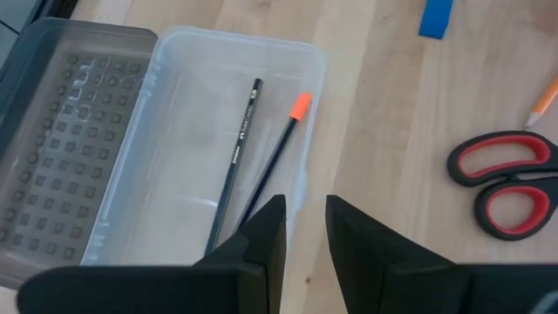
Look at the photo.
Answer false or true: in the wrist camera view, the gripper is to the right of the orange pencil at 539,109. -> False
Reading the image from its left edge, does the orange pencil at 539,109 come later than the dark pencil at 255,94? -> Yes
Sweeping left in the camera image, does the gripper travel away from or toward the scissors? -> Away from
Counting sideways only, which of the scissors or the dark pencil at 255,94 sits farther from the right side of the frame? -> The dark pencil
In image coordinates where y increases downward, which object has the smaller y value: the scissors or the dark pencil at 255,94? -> The dark pencil
